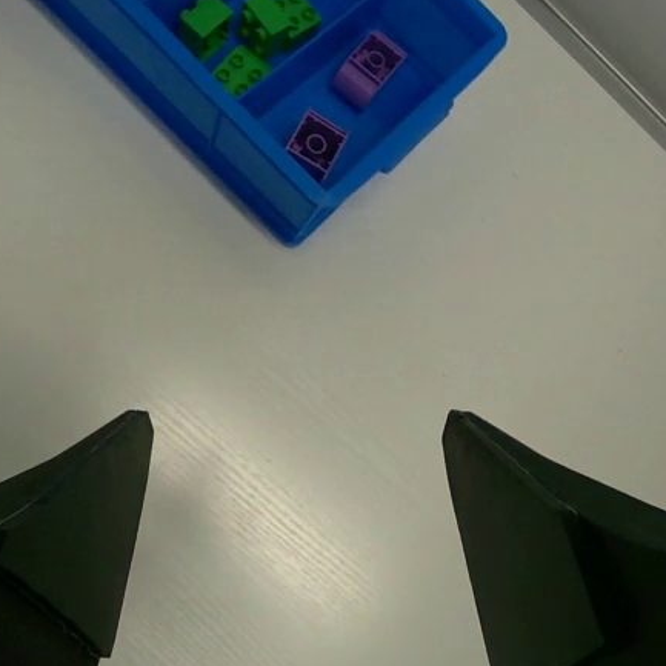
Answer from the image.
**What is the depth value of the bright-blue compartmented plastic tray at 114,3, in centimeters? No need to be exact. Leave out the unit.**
34

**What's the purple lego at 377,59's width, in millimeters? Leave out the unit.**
32

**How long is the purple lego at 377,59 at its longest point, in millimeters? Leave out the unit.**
57

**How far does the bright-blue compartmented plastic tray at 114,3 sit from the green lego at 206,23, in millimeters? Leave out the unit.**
78

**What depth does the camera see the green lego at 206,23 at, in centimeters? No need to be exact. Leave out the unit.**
40

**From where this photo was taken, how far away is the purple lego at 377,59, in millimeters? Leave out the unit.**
448

